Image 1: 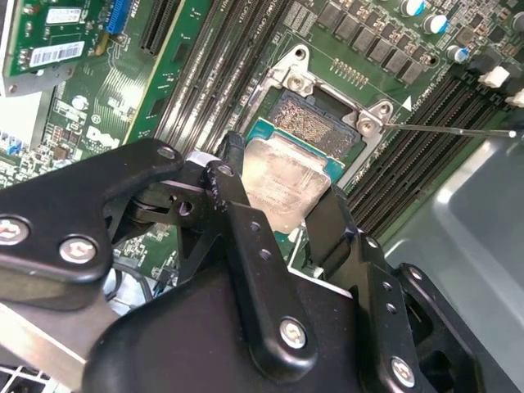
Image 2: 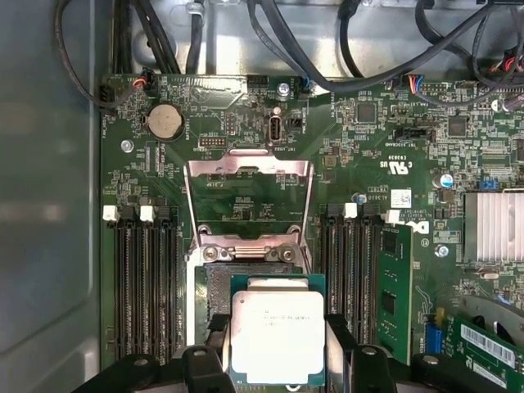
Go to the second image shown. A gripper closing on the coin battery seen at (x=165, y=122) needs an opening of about 20 mm.
